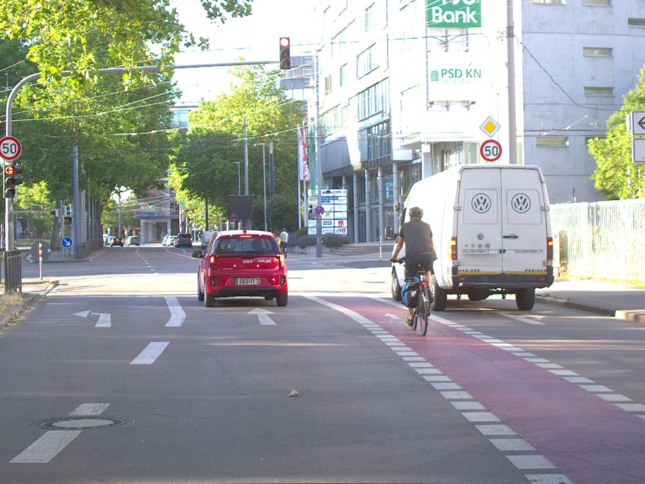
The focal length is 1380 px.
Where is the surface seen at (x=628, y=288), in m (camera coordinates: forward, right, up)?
(30.00, 6.64, -1.01)

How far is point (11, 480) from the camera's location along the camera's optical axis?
8.37m

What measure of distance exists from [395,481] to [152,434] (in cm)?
254

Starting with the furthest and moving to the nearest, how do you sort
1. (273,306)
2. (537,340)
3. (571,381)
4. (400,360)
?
1. (273,306)
2. (537,340)
3. (400,360)
4. (571,381)

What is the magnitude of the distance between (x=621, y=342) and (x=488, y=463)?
9935mm

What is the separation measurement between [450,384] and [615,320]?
10355 millimetres

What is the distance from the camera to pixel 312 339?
18449mm

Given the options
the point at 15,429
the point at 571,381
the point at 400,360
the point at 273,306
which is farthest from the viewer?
the point at 273,306

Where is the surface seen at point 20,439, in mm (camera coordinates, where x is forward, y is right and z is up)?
(9918, -2164, -1407)

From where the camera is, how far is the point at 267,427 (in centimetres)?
1037

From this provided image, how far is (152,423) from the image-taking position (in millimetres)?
10490

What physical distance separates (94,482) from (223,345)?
9572 millimetres

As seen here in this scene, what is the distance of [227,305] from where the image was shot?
26.7 m

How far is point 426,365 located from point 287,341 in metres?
3.66

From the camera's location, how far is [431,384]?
13165 millimetres

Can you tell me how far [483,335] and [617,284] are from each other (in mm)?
13259

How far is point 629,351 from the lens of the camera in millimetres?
17024

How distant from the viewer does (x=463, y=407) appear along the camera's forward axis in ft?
37.6

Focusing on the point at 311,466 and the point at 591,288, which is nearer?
the point at 311,466

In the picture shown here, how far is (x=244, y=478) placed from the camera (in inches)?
327

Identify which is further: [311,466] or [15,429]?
[15,429]

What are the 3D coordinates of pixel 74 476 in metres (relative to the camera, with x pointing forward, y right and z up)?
(8.39, -1.51, -1.42)

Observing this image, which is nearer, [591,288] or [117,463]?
[117,463]
